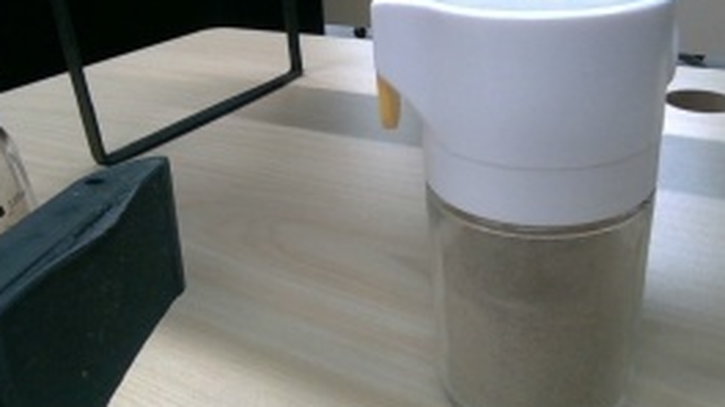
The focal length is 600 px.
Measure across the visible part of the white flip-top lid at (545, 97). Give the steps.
Physical size ≈ 6.4 cm
Endpoints: (383, 97), (663, 97)
Size in the image = 663 - 383 = 280 px
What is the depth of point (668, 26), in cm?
12.6
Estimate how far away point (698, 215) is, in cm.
29.0
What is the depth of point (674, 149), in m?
0.356
